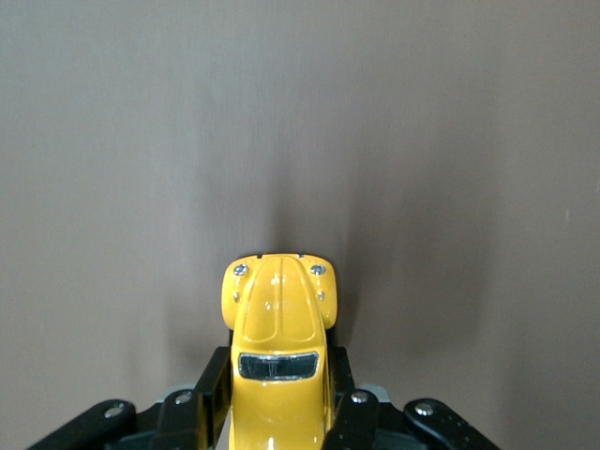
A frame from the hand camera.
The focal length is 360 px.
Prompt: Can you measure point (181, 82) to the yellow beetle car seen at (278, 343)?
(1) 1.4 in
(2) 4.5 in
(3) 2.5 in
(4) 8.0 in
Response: (2) 4.5 in

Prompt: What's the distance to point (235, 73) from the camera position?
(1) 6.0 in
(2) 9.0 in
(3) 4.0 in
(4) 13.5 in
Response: (1) 6.0 in

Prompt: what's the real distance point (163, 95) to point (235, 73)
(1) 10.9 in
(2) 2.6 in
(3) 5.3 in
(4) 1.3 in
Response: (4) 1.3 in

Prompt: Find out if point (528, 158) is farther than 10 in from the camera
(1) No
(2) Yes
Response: (1) No

